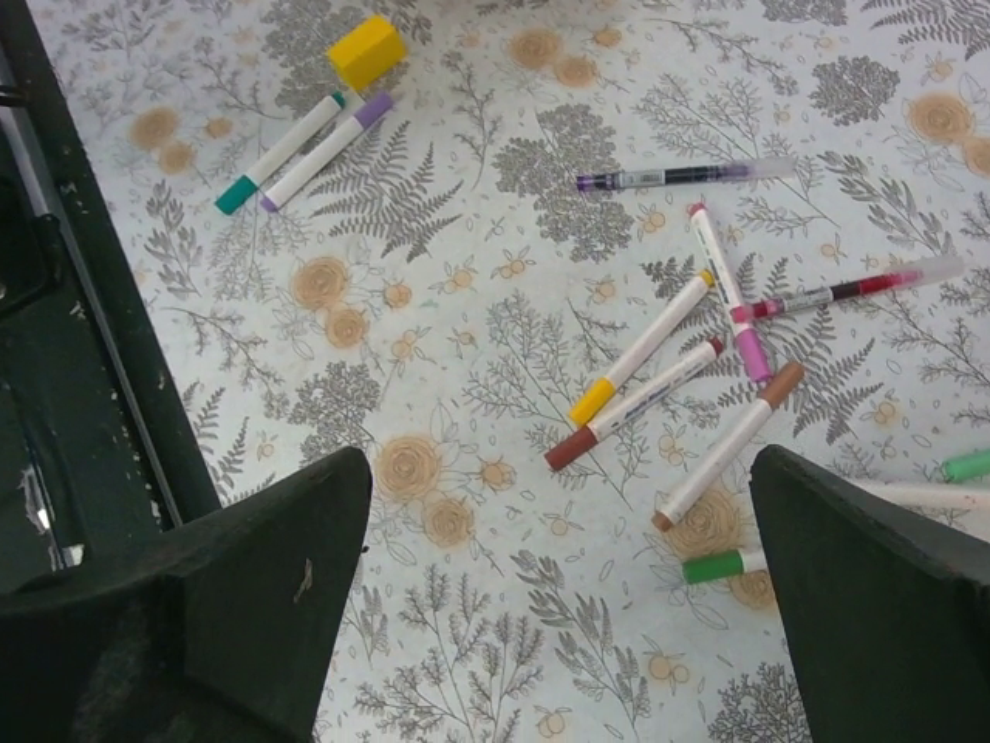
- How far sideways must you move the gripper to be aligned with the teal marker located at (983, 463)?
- Right 0.223 meters
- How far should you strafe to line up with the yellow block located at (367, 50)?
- Left 0.143 meters
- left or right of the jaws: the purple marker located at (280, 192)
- Left
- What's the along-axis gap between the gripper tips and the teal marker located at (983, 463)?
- 0.110 meters
